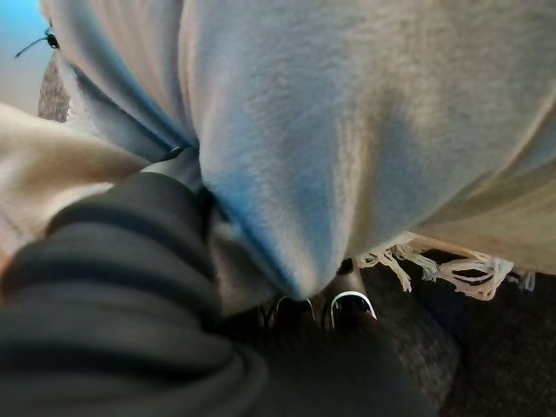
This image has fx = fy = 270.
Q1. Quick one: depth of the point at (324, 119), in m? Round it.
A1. approximately 0.06 m

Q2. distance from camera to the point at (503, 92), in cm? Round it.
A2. approximately 5 cm

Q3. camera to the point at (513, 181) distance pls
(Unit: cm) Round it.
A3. approximately 7 cm

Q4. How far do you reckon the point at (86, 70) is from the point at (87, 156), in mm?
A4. approximately 34 mm

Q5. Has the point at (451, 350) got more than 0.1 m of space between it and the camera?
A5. yes

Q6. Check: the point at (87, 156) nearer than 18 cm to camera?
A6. yes

